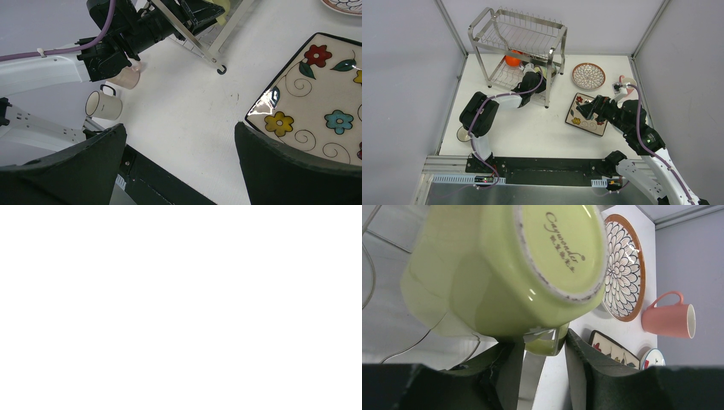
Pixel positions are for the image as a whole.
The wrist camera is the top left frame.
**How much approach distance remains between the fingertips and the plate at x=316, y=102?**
12.3 cm

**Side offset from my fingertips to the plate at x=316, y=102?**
right: 23.6 cm

